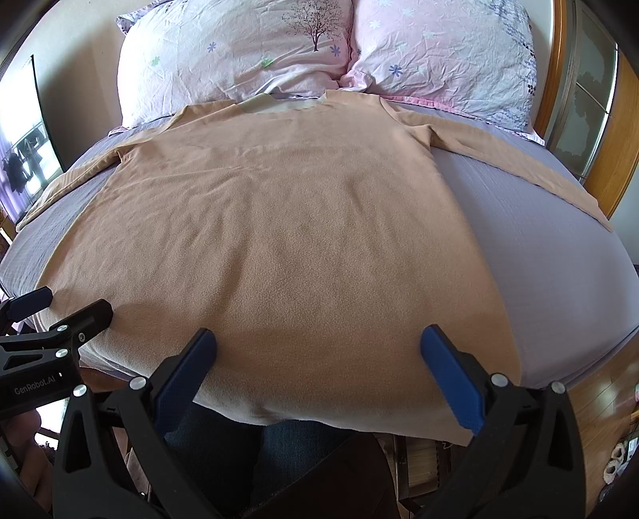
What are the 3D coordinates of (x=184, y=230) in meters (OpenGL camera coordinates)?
(-0.096, 0.021, -0.156)

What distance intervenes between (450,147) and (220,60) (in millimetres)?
407

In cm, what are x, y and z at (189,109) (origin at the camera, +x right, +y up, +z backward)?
(-23.6, 27.4, -34.1)

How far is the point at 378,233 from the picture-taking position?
0.483 ft

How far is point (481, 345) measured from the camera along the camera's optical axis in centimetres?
9.7

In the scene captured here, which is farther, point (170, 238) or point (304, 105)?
point (304, 105)

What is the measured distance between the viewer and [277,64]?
0.331m

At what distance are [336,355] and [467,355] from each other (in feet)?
0.180

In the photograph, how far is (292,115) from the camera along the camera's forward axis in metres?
0.303

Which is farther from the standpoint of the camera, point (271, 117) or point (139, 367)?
point (271, 117)

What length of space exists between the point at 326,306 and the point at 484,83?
51.8 centimetres

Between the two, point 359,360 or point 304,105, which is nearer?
point 359,360

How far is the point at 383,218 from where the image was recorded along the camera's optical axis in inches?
6.13

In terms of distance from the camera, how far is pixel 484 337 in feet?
0.324

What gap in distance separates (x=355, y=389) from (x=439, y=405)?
1.56 inches

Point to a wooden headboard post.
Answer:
[623,159]

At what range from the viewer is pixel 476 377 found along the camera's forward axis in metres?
0.063

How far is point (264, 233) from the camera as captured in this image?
15.1cm
